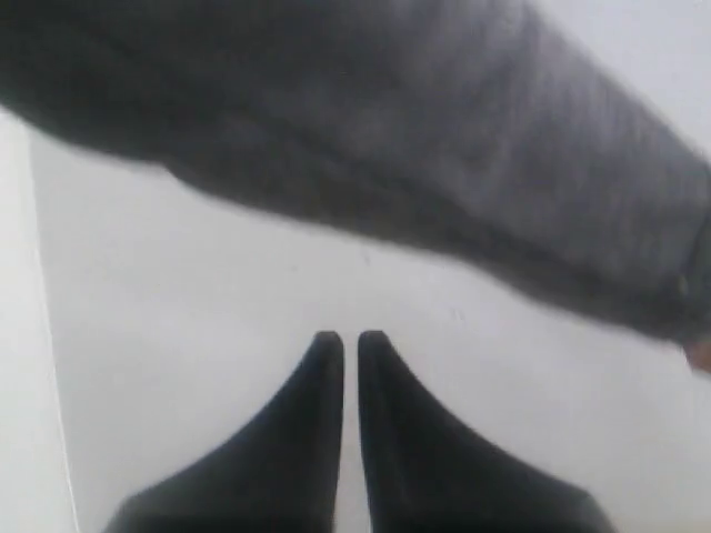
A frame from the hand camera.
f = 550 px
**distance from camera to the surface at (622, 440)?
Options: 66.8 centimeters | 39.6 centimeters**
66.8 centimeters

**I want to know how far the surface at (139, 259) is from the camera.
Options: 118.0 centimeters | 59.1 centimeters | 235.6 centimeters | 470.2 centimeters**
59.1 centimeters

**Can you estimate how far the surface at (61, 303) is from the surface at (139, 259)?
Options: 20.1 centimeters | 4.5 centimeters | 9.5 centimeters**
9.5 centimeters

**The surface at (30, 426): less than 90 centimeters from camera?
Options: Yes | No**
Yes

